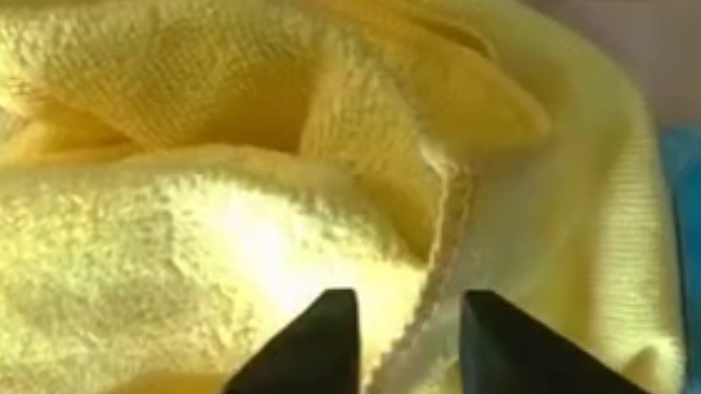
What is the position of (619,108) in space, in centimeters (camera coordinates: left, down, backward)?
(-7.2, -2.4, -21.6)

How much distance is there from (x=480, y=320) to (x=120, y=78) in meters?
0.103

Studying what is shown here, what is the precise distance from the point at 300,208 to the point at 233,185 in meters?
0.014

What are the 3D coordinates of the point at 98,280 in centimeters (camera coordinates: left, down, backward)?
(5.2, 1.7, -16.7)

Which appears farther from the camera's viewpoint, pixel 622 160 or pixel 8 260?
pixel 622 160

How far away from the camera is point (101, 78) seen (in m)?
0.166

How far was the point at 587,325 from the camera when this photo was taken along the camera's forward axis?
0.210m

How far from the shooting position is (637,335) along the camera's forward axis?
0.673ft

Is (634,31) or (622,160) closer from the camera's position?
(622,160)

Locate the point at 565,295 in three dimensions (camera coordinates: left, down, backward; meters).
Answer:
(-0.056, 0.026, -0.210)

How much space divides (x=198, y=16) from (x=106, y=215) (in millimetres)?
44

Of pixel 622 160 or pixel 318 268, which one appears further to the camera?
pixel 622 160

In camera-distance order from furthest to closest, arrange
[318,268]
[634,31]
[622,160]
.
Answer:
[634,31]
[622,160]
[318,268]

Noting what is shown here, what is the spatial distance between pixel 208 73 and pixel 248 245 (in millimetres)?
37

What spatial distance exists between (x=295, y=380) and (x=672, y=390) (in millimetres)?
157

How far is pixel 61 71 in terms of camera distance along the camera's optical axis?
0.164m

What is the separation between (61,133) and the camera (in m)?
0.179

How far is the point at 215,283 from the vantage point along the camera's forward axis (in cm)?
16.5

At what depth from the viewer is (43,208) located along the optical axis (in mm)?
164

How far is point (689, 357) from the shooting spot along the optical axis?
21.8cm

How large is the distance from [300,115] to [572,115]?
7.8cm

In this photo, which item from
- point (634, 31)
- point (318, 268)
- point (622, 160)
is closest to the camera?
point (318, 268)

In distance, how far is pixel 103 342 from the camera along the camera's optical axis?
0.172 metres
